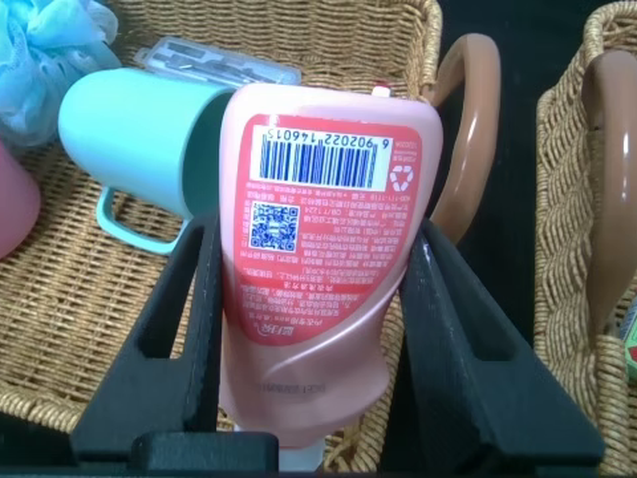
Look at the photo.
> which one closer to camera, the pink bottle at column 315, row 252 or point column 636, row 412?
the pink bottle at column 315, row 252
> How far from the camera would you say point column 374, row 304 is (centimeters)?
roughly 10.9 centimeters
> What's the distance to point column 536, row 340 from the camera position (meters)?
roughly 0.239 meters
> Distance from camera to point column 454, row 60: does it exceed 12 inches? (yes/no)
no
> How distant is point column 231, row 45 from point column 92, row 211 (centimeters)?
roughly 16.9 centimeters
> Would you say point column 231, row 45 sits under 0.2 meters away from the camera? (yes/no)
no
